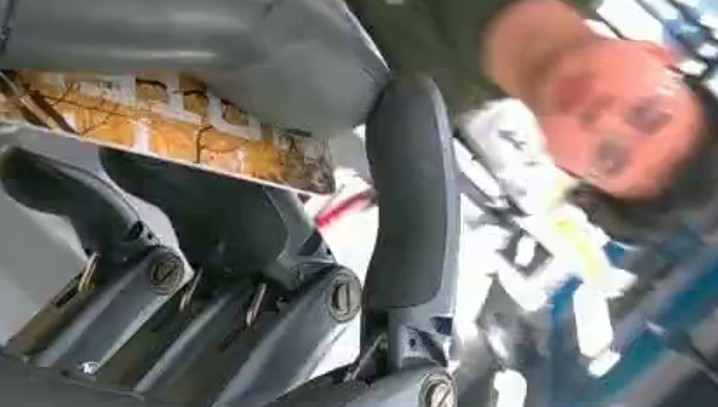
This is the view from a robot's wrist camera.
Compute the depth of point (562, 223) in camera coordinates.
It's roughly 209.1 centimeters from the lens.

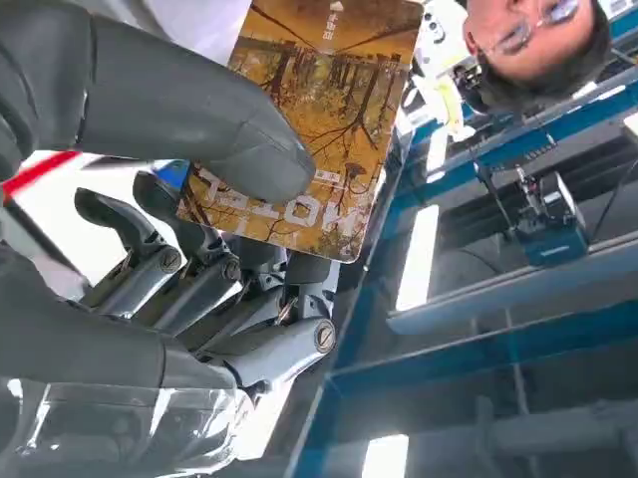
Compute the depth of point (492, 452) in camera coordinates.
It's roughly 189.9 centimeters from the lens.

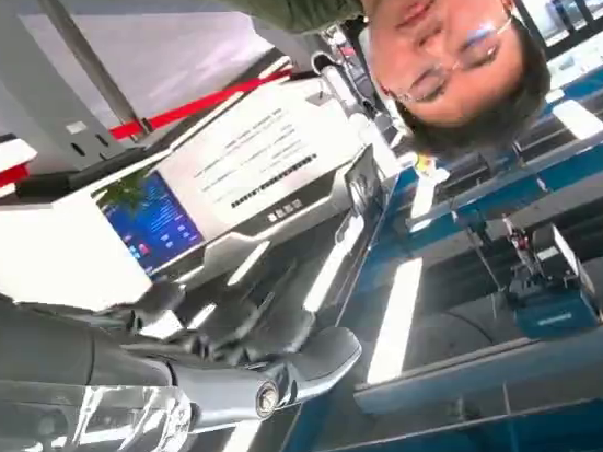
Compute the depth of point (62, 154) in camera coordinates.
It's roughly 117.9 centimeters from the lens.

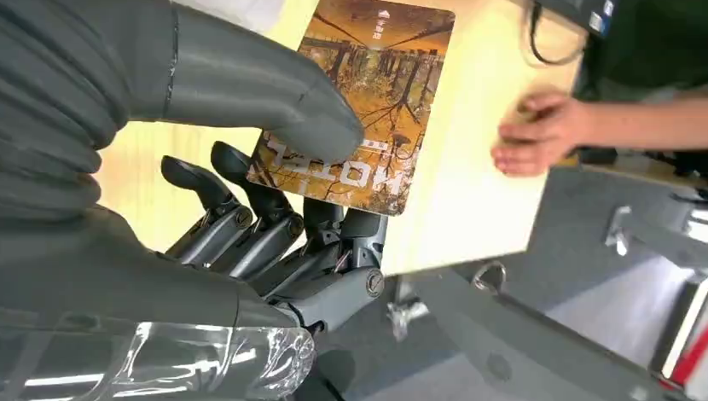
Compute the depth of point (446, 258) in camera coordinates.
It's roughly 46.9 centimeters from the lens.

